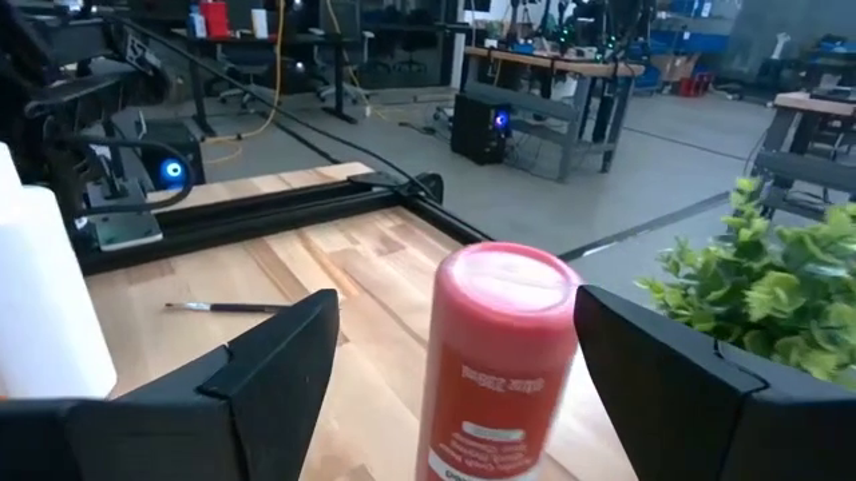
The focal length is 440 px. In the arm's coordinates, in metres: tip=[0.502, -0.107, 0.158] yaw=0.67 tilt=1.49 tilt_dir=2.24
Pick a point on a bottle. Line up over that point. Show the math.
Bottle: at (498, 361)
Where the gripper would land: below the image
Offset right in the image ≈ 0.010 m
Offset up in the image ≈ 0.006 m
Image right, in the arm's axes = (cos(yaw), sin(yaw)) = (cos(0.67), sin(0.67)) = (0.784, 0.621)
Image up, in the arm's axes = (-sin(yaw), cos(yaw)) = (-0.621, 0.784)
Move = offset right × image right + offset up × image up = 0.010 × (0.784, 0.621) + 0.006 × (-0.621, 0.784) = (0.004, 0.011) m
Target = tip + move = (0.502, -0.107) + (0.004, 0.011) = (0.506, -0.096) m
Distance to move = √(0.004² + 0.011²) = 0.012 m
Already lined up (within 0.02 m)? 0.012 < 0.02, so yes
